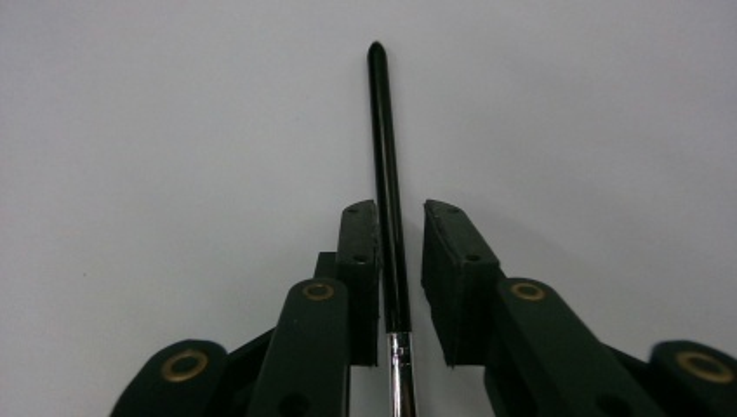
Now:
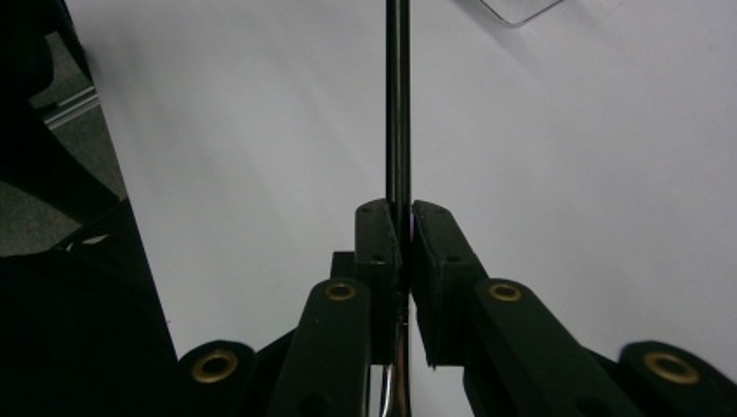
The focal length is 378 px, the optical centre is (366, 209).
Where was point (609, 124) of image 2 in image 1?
out of view
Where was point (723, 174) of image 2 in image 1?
out of view
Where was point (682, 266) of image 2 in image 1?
[556, 67]
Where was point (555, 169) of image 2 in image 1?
out of view
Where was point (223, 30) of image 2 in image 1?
out of view
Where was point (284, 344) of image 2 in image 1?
on the gripper
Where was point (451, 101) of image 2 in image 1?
out of view
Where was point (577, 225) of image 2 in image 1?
[405, 50]
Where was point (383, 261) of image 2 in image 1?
on the gripper
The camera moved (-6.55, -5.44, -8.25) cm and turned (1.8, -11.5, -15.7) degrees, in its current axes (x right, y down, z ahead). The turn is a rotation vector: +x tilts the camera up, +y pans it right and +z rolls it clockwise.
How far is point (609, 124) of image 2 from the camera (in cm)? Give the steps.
Match in image 1: out of view, so can't triangulate
Depth: about 23.8 cm
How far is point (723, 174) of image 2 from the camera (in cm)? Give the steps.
Match in image 1: out of view, so can't triangulate
Depth: about 21.6 cm
